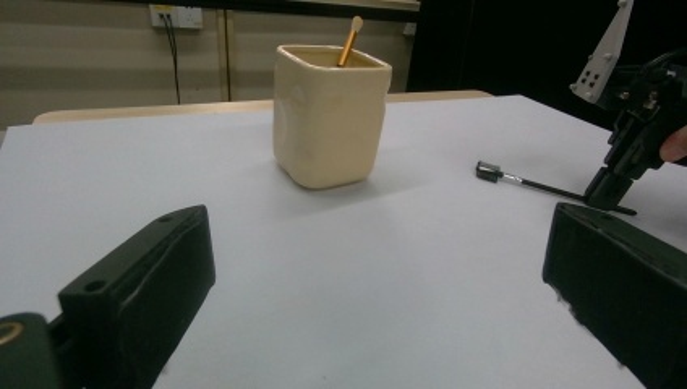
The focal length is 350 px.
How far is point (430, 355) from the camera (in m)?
0.19
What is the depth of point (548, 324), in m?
0.22
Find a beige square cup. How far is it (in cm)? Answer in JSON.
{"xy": [329, 107], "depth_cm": 27.3}
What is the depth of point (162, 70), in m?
1.31
